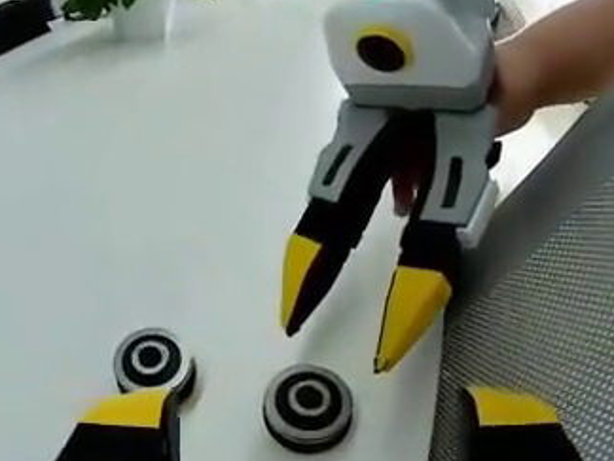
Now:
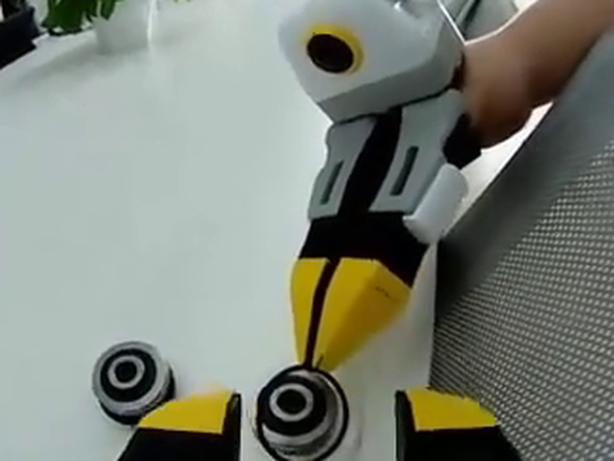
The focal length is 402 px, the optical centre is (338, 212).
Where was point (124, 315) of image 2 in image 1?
[135, 303]
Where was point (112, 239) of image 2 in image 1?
[130, 228]
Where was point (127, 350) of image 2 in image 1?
[151, 335]
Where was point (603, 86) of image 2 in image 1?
[612, 121]
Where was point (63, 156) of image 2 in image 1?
[79, 142]
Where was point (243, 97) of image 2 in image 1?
[261, 100]
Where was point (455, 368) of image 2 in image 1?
[461, 372]
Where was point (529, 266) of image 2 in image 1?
[532, 283]
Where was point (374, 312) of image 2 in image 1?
moved
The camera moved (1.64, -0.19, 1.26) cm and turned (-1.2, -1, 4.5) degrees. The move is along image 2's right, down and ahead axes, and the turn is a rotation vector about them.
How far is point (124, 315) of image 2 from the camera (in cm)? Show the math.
In image 1: (135, 303)
Lens distortion: too large to triangulate
Estimated depth ≈ 21.4 cm
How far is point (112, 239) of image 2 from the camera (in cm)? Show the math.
In image 1: (130, 228)
Lens distortion: too large to triangulate
Estimated depth ≈ 26.5 cm
